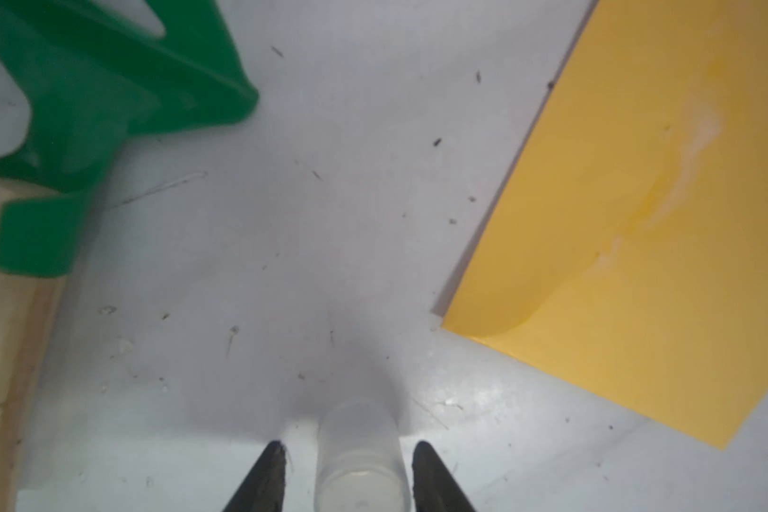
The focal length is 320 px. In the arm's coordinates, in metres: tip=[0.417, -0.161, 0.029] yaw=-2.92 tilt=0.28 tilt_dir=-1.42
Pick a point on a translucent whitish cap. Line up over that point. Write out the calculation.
Translucent whitish cap: at (361, 483)
Going straight down, the gripper lands at: (352, 459)
Gap right in the picture ≈ 0.002 m
Gap up in the picture ≈ 0.006 m, after correcting for the viewing angle (in raw pixels, the point is below the landing spot)
Picture right, in the arm's axes = (cos(yaw), sin(yaw)) = (cos(-2.92), sin(-2.92)) = (-0.976, -0.220)
Picture up, in the arm's axes = (-sin(yaw), cos(yaw)) = (0.220, -0.976)
Move = gap right × picture right + gap up × picture up = 0.002 × (-0.976, -0.220) + 0.006 × (0.220, -0.976) = (-0.001, -0.006) m
New position = tip + move = (0.417, -0.161) + (-0.001, -0.006) = (0.416, -0.167) m
Distance to move = √((-0.001)² + (-0.006)²) = 0.006 m
Lined up already (within 0.02 m)? 0.006 < 0.02, so yes
